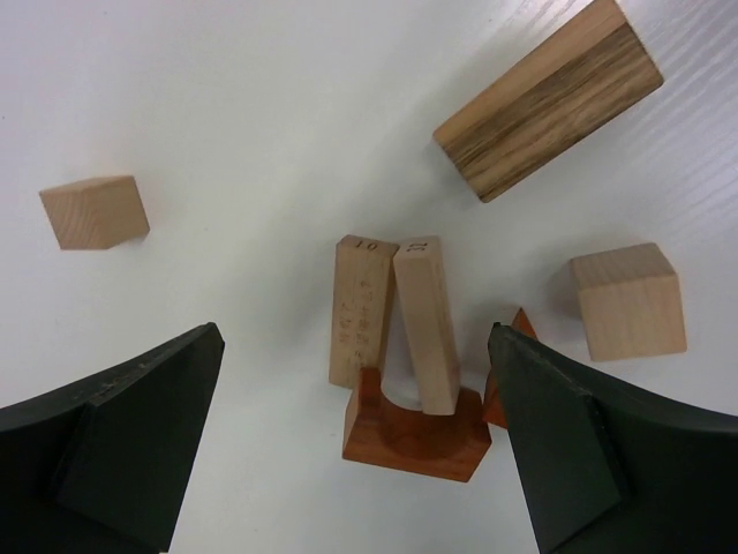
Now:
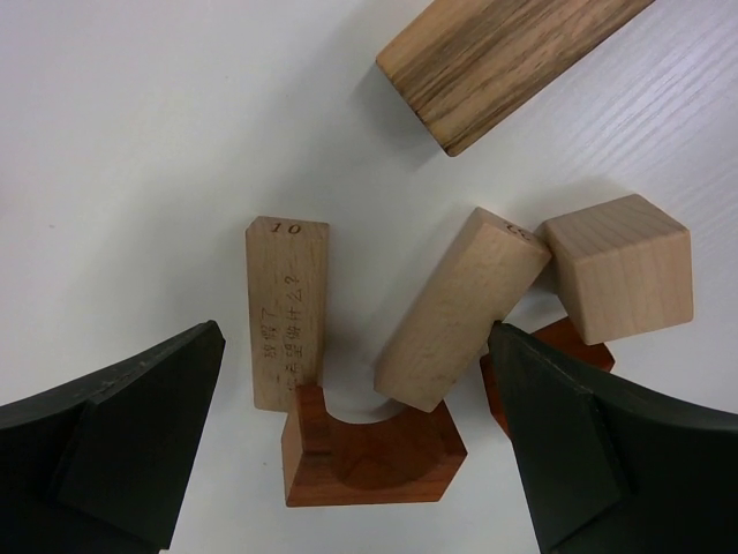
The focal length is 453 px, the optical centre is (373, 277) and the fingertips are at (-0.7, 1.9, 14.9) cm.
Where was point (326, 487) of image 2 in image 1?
[373, 448]
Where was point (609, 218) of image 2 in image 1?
[621, 259]
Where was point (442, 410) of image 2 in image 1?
[474, 403]
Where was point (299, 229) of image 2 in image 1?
[375, 246]
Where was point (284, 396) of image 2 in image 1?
[351, 376]
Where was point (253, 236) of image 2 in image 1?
[341, 248]
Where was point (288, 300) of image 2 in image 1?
[362, 299]
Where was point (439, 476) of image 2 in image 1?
[468, 458]
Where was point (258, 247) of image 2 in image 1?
[344, 257]
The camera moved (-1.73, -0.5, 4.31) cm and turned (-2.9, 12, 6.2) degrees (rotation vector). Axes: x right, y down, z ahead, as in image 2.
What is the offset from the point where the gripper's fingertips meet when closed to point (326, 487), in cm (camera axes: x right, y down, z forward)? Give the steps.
Match in image 1: (373, 448)
Lens distortion: small
Without the rotation = (373, 448) rotated by (2.9, -12, -6.2) degrees = (295, 429)
Parallax in y = 429 - 487 = -58 px
Pixels from centre = 429 - 277 = 152 px
Depth = (focal length · move down - pixels from centre · move ahead) / parallax = (453 · (-0.5) - 152 · 4.31) / (-58) = (-226.5 - 655.12) / (-58) = -881.62 / (-58) = 15.2 cm
Right of the camera = (x - centre x) · depth / focal length = (326 - 373) · 15.2 / 453 = -1.6 cm
Down from the camera = (y - centre y) · depth / focal length = (487 - 277) · 15.2 / 453 = 7.0 cm
Offset = (right, down, depth) - fingertips = (-1.6, 7.0, 15.2) - (-0.7, 1.9, 14.9) = (-0.9, 5.1, 0.3) cm
Between the fingers? no
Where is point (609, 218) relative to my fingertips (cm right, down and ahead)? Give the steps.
Match in image 1: (621, 259)
Lens distortion: small
Without the rotation = (621, 259) rotated by (2.9, -12, -6.2) degrees = (506, 219)
Parallax in x = 506 - 609 = -103 px
Pixels from centre = 506 - 373 = 133 px
Depth = (focal length · move right - pixels from centre · move ahead) / parallax = (453 · (-1.73) - 133 · 4.31) / (-103) = (-783.69 - 573.23) / (-103) = -1356.92 / (-103) = 13.2 cm
Right of the camera = (x - centre x) · depth / focal length = (609 - 373) · 13.2 / 453 = 6.9 cm
Down from the camera = (y - centre y) · depth / focal length = (218 - 277) · 13.2 / 453 = -1.7 cm
Offset = (right, down, depth) - fingertips = (6.9, -1.7, 13.2) - (-0.7, 1.9, 14.9) = (7.6, -3.6, -1.7) cm
Between the fingers? no
